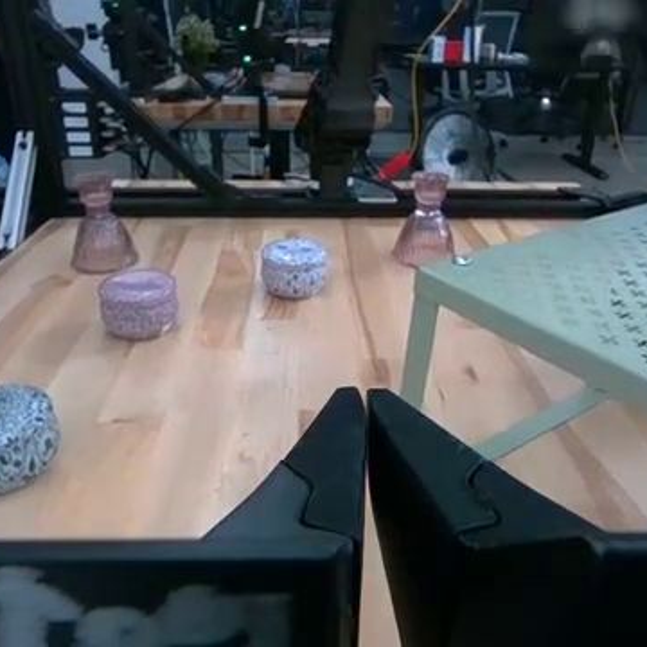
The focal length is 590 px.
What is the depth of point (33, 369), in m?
0.434
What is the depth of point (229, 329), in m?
0.492
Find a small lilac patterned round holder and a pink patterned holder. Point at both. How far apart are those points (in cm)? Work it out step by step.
Small lilac patterned round holder: pixel (295, 261), depth ≈ 52.6 cm
Pink patterned holder: pixel (423, 245), depth ≈ 61.8 cm
Gap in the image plane ≈ 13.3 cm
Depth gap = 61.8 - 52.6 = 9.2 cm
Straight-line distance = √(gap in the image plane² + depth gap²) = √(13.3² + 9.2²) = 16.2 cm
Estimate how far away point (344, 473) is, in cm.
7.2
